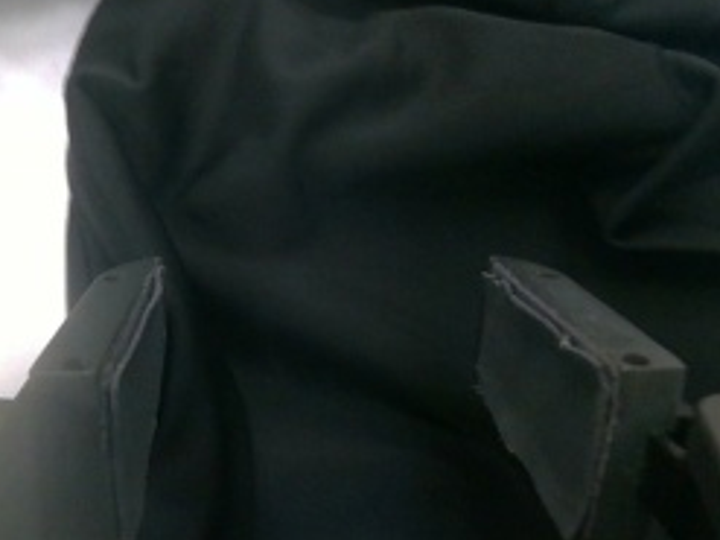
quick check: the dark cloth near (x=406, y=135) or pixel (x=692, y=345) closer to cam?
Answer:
Pixel (x=692, y=345).
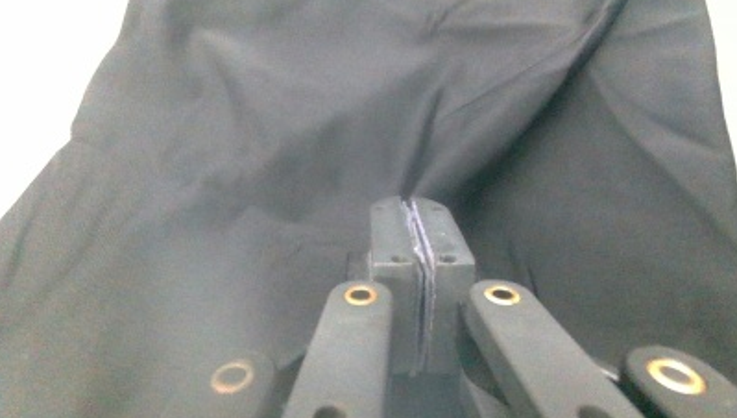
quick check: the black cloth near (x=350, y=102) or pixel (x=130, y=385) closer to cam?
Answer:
Pixel (x=130, y=385).
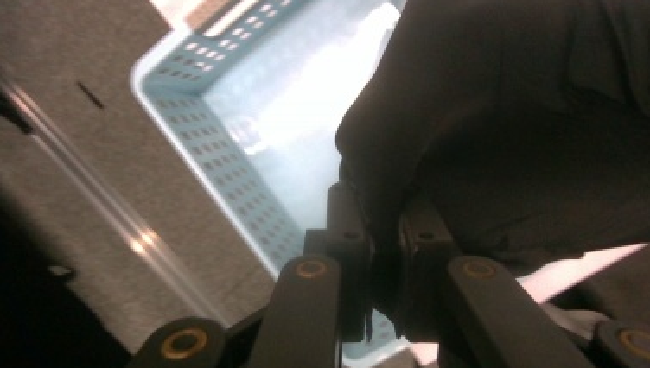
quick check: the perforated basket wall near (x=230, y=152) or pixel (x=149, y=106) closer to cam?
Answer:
Pixel (x=149, y=106).
